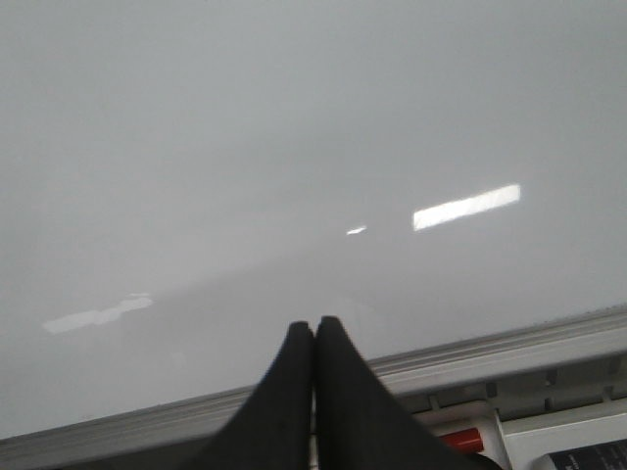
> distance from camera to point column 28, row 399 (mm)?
Somewhere near 263 mm.
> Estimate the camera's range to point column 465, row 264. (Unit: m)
Approximately 0.234 m.
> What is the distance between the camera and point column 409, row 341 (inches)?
9.4 in, roughly.
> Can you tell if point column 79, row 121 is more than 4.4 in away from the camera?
yes
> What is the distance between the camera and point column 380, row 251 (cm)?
Close to 23.7 cm.
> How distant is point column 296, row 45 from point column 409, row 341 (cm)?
That's roughly 15.5 cm.
